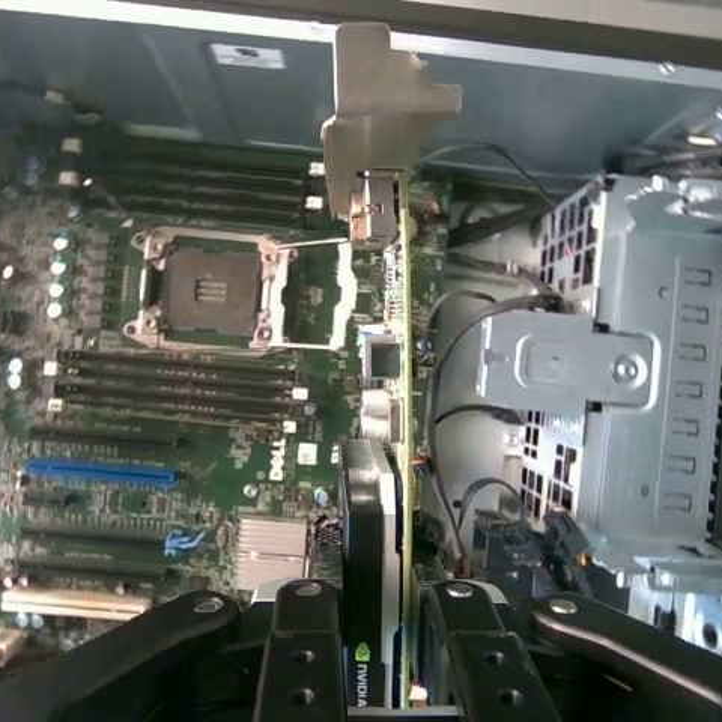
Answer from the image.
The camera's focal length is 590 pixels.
Based on the photo, is the silver bracket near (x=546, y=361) narrow enough to grip with fingers that open to 2.6 centimeters? nope
Along the horizontal axis of the image, is the silver bracket left or right of the motherboard near (x=185, y=337)? right
